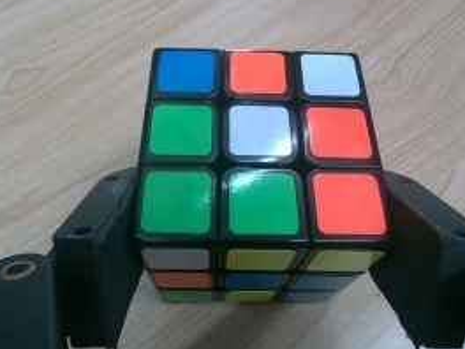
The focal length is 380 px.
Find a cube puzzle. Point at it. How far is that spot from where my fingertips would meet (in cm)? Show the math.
Where the fingertips would meet: at (251, 209), depth ≈ 11.4 cm
Cube puzzle: at (261, 224), depth ≈ 7.4 cm
Forward = object depth - fingertip depth = 7.4 - 11.4 = -4.0 cm
Right of the fingertips ≈ -0.1 cm
Down from the fingertips ≈ 0.0 cm
Total distance = √(forward² + right² + down²) = √((-4.0)² + (-0.1)² + 0.0²) = 4.0 cm
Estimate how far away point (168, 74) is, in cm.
8.8
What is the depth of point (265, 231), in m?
0.073
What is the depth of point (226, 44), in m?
0.182
